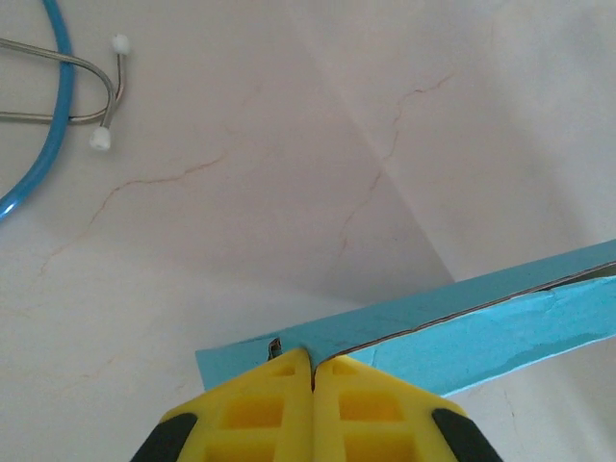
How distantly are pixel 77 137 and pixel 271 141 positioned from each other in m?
0.127

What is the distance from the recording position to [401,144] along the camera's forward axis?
1.037 feet

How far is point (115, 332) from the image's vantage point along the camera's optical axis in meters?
0.222

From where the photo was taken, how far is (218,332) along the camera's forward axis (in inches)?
9.45

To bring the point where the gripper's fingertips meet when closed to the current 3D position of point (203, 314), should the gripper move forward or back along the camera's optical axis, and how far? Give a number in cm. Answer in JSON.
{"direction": "forward", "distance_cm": 14.6}

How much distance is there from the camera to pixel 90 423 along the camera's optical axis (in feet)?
0.684

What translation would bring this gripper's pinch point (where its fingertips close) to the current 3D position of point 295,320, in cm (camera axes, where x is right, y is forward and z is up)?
(-1.1, 16.3, -2.6)

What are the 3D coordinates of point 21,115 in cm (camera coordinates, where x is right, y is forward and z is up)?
(-17.5, 22.8, 7.0)

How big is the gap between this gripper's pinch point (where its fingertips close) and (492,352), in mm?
69

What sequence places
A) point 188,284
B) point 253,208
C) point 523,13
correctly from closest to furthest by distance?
point 188,284
point 253,208
point 523,13

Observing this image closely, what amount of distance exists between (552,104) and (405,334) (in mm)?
396

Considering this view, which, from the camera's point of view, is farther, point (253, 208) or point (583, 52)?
point (583, 52)

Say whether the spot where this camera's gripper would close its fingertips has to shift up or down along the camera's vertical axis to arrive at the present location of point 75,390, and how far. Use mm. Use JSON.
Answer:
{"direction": "down", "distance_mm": 55}

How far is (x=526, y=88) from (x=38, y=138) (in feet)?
1.392

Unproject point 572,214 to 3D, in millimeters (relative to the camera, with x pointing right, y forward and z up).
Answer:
(255, 362, 16)

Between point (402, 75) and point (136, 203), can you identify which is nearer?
point (136, 203)

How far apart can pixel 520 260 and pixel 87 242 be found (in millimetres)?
336

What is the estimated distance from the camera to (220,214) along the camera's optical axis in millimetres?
256

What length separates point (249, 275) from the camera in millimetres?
254

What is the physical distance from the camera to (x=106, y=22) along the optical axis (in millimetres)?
260

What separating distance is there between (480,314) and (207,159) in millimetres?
203

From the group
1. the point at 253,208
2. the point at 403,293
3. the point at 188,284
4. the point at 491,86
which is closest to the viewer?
the point at 188,284

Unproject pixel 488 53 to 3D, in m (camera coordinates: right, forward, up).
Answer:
(0.179, 0.374, 0.177)

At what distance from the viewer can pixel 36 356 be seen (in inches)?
8.16

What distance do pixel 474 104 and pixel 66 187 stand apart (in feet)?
1.118

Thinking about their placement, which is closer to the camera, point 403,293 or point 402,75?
point 403,293

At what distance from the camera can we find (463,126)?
34.2 cm
